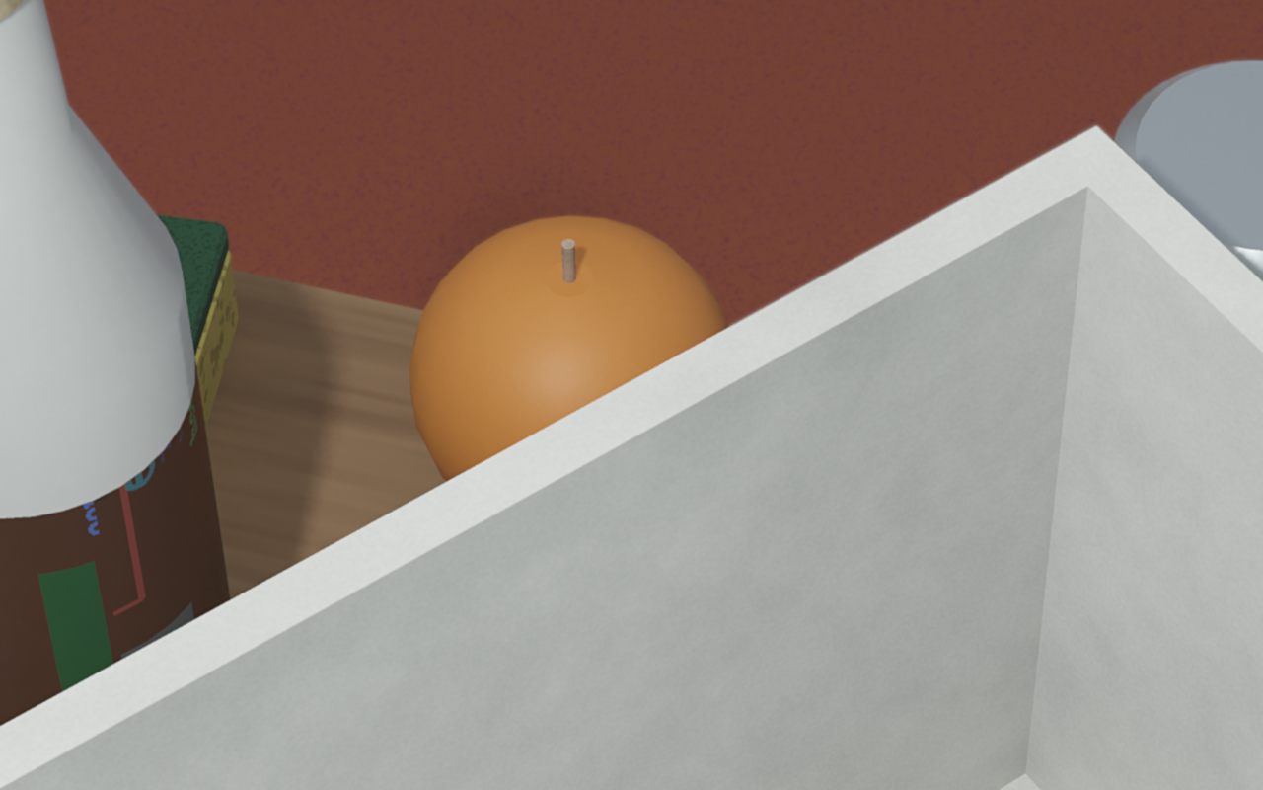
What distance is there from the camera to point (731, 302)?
1.829m

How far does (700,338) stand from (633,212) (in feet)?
3.470

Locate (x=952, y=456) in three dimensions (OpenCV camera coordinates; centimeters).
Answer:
(5.4, 1.0, 70.1)

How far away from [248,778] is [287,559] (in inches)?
8.01

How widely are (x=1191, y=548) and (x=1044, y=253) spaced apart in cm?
6.0

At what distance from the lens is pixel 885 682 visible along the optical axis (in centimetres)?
74.0

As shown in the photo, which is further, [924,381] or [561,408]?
[561,408]

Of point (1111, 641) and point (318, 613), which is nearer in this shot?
point (318, 613)

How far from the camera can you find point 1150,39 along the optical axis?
6.327 ft

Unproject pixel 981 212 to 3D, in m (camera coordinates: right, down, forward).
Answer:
(0.056, -0.029, 0.667)

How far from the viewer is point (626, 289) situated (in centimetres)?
80.5

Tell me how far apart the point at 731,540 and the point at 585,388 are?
12.5cm

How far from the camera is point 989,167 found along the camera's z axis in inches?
73.96

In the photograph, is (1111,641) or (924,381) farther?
(1111,641)

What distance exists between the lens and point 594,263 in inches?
31.80

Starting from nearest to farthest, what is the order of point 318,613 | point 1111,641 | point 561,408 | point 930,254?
1. point 318,613
2. point 930,254
3. point 1111,641
4. point 561,408

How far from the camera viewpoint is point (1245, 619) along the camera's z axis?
27.29 inches

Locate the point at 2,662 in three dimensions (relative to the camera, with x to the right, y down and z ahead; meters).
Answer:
(-0.111, 0.047, 0.732)

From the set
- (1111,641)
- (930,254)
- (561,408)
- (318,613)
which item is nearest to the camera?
(318,613)

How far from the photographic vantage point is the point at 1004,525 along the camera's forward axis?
728 mm

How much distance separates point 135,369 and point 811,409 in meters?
0.113

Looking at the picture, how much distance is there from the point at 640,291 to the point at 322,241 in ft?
3.480

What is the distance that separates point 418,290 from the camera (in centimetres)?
183.6
